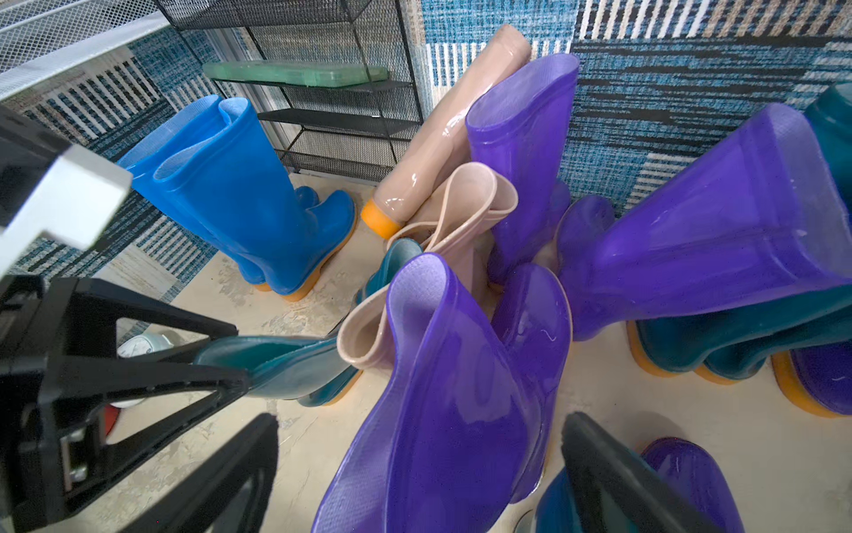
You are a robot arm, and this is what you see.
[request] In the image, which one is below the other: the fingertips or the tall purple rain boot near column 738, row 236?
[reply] the fingertips
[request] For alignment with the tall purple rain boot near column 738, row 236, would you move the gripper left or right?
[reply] right
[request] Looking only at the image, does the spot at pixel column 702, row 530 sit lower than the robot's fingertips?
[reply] yes
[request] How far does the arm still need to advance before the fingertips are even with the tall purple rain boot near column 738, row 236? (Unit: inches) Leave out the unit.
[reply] 5.6
